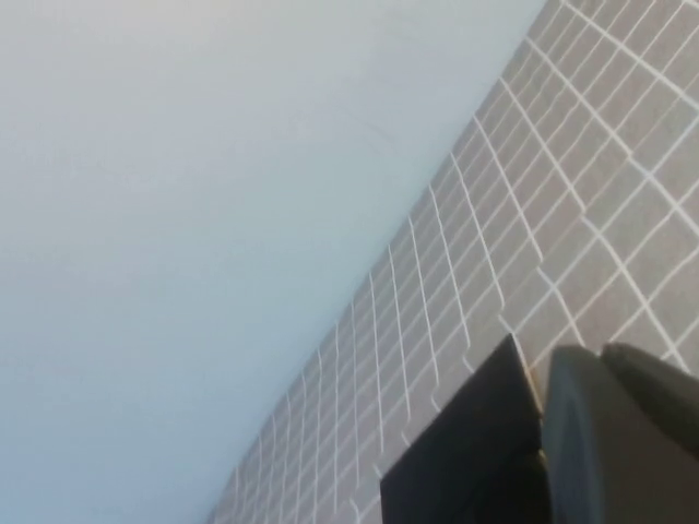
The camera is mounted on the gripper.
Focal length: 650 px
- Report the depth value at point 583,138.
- 55.9 cm
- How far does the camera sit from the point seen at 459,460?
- 43.3 cm
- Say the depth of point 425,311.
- 69.7 cm
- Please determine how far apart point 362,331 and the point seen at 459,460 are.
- 42.2 cm
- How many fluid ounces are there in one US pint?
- There are 16 US fluid ounces in one US pint.
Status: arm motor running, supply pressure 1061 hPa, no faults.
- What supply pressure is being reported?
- 1061 hPa
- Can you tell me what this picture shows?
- It shows a tilted close view of a beige tiled surface with pale grout lines beside a plain light blue area, with a flat black object and a dark grey gripper part near the bottom.
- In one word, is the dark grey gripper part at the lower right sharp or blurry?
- Blurry
